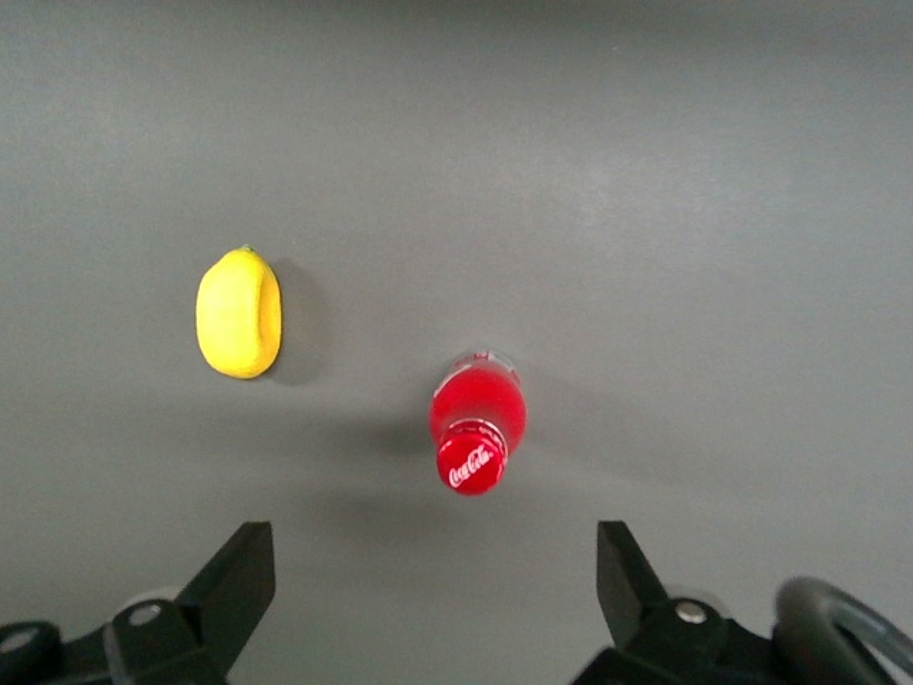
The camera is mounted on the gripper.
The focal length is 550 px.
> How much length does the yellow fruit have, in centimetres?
Estimated 8.3 cm.
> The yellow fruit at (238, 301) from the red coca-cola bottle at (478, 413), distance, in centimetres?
About 19.2 cm.
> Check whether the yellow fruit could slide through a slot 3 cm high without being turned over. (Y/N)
N
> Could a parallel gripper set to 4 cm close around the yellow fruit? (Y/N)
N
